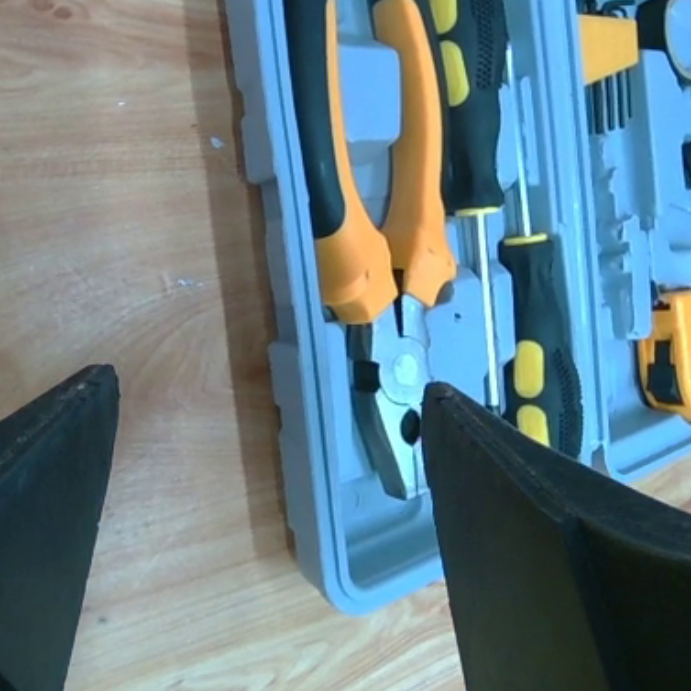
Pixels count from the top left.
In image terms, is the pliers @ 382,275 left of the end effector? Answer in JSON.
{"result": false}

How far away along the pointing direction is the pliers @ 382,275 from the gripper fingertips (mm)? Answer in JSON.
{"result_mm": 51}

